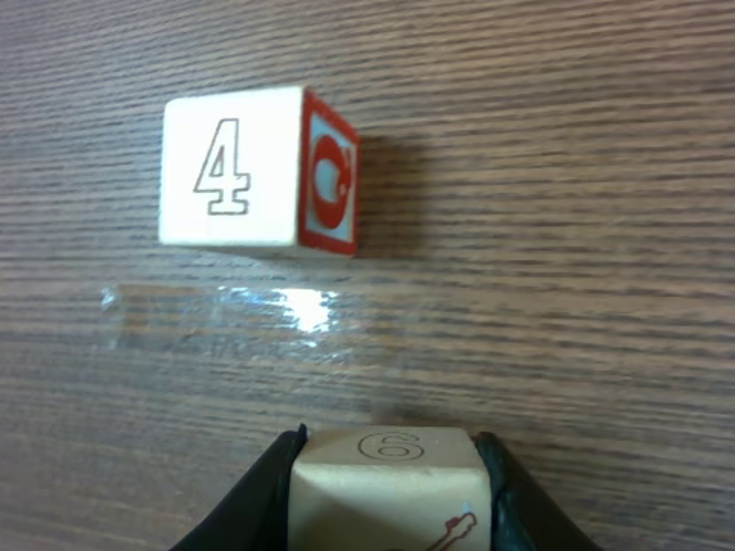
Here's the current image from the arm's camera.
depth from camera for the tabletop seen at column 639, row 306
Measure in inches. 3.8 inches.
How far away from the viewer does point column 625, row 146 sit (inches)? 3.8 inches.
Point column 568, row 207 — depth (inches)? 4.0 inches.
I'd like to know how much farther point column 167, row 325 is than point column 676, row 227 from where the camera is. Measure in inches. 1.6 inches.
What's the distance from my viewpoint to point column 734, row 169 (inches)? 3.6 inches.
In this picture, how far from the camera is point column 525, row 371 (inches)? 4.0 inches.
